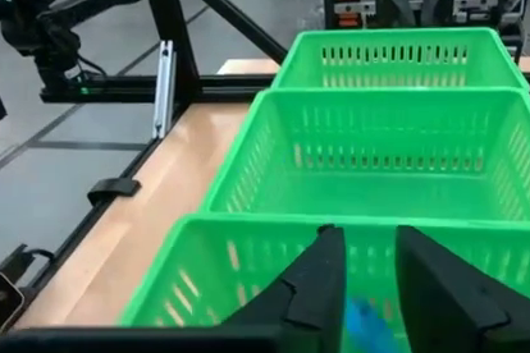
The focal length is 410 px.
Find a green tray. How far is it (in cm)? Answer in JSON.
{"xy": [433, 56], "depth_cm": 32.7}
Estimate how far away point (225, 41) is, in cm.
290.9
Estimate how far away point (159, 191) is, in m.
0.501
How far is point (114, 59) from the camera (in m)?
3.046
